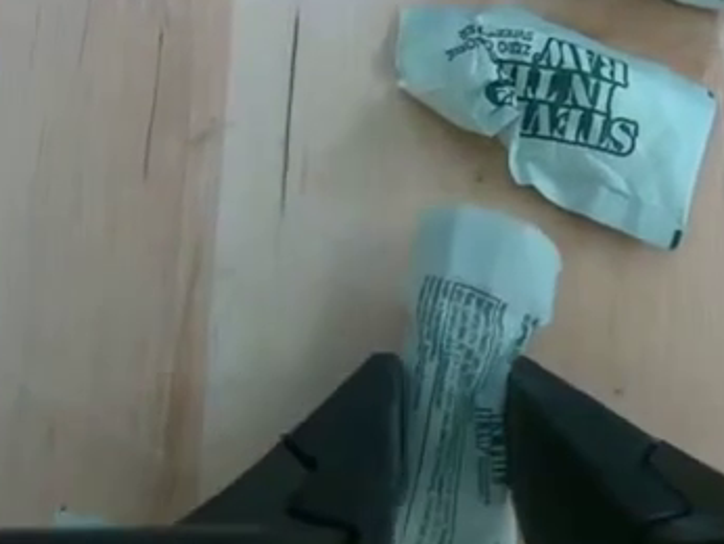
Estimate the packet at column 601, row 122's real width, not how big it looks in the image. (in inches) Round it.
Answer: 1 inch.
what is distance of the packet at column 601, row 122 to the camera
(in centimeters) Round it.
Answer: 11 centimeters.
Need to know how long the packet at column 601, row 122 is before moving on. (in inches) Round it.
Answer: 2 inches.
